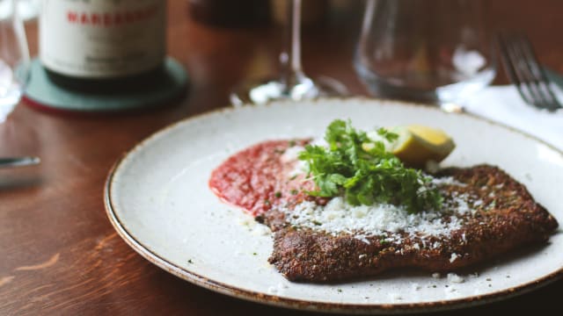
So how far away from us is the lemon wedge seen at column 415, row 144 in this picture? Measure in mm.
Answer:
Around 602 mm
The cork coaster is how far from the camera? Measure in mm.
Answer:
Around 750 mm
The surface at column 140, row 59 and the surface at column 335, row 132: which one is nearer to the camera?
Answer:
The surface at column 335, row 132
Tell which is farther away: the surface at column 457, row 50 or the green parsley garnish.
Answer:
The surface at column 457, row 50
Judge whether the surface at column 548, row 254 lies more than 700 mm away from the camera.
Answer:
No
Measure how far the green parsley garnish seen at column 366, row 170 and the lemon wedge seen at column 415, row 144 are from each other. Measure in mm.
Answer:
Around 52 mm
